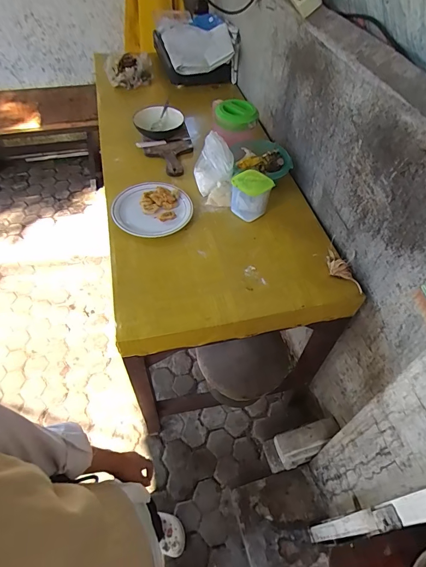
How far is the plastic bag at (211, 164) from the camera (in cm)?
103.8
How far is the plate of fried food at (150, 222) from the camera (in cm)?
99.1
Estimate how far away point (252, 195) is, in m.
0.944
